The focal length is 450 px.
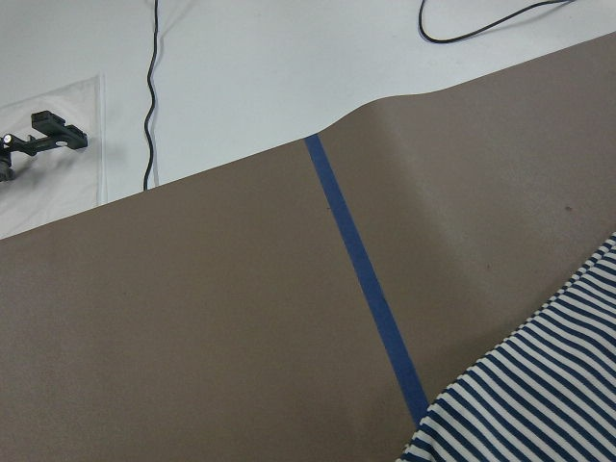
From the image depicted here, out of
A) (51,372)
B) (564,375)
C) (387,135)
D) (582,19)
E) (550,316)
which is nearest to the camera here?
(564,375)

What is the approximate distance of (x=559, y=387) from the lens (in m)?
0.20

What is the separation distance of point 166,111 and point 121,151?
2.70 inches

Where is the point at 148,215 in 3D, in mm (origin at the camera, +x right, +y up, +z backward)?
(-109, 13, -306)

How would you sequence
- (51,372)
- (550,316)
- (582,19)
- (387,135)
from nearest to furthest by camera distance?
1. (550,316)
2. (51,372)
3. (387,135)
4. (582,19)

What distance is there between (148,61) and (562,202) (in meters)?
0.51

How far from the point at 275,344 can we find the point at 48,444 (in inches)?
5.24

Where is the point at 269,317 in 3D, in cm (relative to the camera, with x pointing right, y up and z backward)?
(-2.2, -4.7, -25.4)

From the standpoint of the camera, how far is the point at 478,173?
10.87 inches

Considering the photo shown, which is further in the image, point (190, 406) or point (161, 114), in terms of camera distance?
point (161, 114)

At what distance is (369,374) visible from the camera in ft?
0.75

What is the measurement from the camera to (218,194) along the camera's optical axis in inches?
11.97

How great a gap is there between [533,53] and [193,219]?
39.6 centimetres

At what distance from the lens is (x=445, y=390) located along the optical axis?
0.21m

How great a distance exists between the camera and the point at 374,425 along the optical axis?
0.22 metres

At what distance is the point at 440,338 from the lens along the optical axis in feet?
0.76

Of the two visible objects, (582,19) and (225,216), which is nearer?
(225,216)

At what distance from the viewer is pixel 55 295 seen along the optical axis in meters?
0.29

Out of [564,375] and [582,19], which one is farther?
[582,19]

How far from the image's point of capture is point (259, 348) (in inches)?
9.67

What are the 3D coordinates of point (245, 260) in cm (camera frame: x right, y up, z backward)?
(-3.8, -1.6, -27.5)

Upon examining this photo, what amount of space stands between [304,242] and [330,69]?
29.8cm

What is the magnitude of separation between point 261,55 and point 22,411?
0.43 metres
